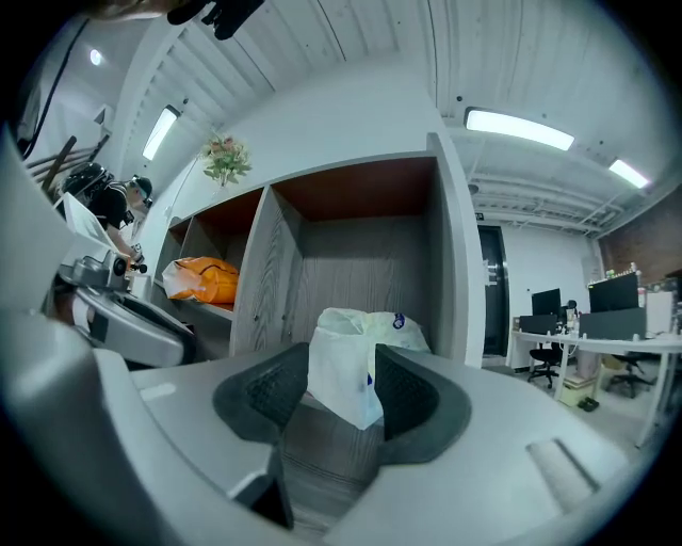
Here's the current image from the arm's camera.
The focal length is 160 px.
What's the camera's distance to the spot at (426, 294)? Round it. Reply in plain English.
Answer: The range from the camera to the spot at (426, 294) is 0.24 m.
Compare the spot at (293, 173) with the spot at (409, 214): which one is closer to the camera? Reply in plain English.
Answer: Of the two, the spot at (293, 173) and the spot at (409, 214), the one nearest the camera is the spot at (293, 173).
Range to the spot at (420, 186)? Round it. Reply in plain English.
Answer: The image puts the spot at (420, 186) at a depth of 0.21 m.
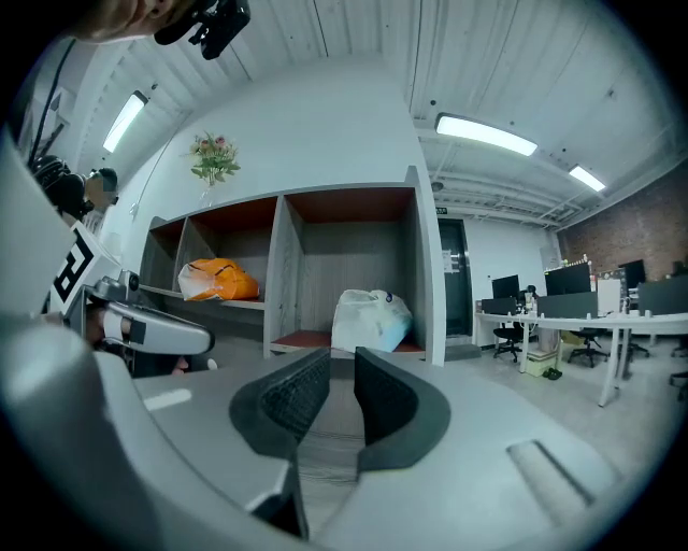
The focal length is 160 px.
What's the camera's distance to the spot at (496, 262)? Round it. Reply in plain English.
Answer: The range from the camera to the spot at (496, 262) is 2.65 m.
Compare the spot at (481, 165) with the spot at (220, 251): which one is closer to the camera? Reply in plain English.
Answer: Of the two, the spot at (481, 165) and the spot at (220, 251), the one nearest the camera is the spot at (220, 251).
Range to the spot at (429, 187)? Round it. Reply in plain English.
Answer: The image puts the spot at (429, 187) at a depth of 0.39 m.
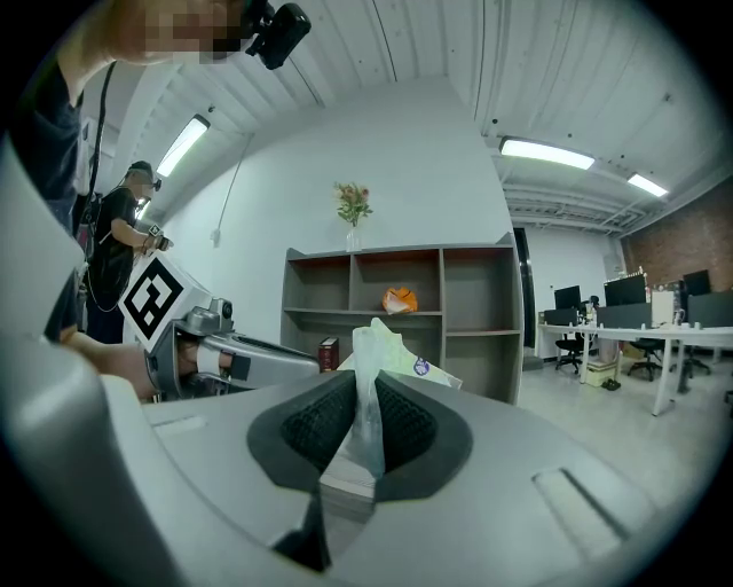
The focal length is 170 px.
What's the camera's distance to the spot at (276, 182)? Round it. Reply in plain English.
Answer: The range from the camera to the spot at (276, 182) is 1.02 m.
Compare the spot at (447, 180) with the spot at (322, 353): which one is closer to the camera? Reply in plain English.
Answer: Of the two, the spot at (447, 180) and the spot at (322, 353), the one nearest the camera is the spot at (322, 353).
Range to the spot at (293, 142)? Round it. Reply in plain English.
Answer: The image puts the spot at (293, 142) at a depth of 1.06 m.
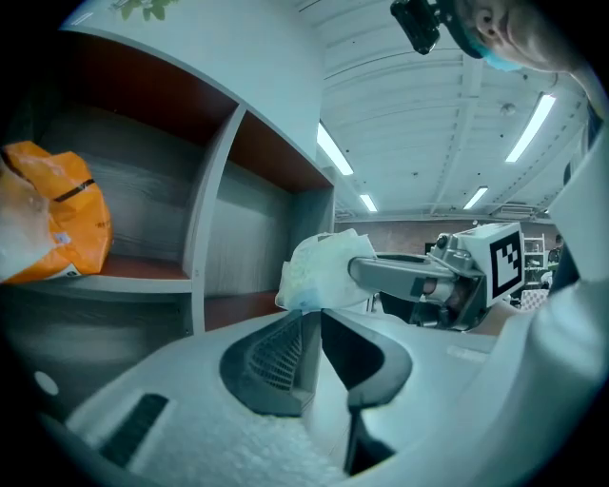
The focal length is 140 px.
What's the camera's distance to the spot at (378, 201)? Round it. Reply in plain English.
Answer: The range from the camera to the spot at (378, 201) is 3.93 m.
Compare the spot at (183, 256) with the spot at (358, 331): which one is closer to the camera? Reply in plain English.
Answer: Of the two, the spot at (183, 256) and the spot at (358, 331), the one nearest the camera is the spot at (358, 331).
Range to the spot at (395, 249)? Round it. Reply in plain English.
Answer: The image puts the spot at (395, 249) at a depth of 4.01 m.
